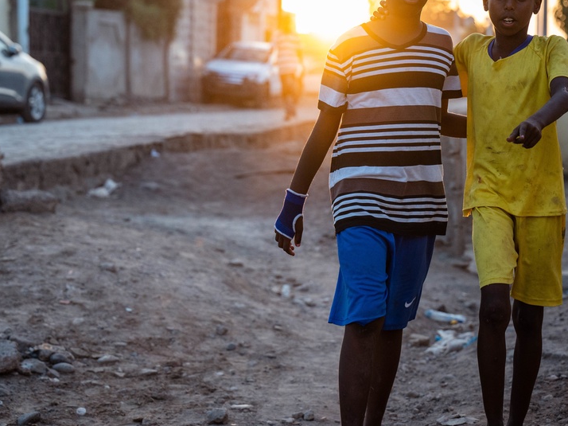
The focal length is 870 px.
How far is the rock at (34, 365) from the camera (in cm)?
402.5
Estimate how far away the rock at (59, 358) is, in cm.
420.7
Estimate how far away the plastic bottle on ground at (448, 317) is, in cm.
583.2
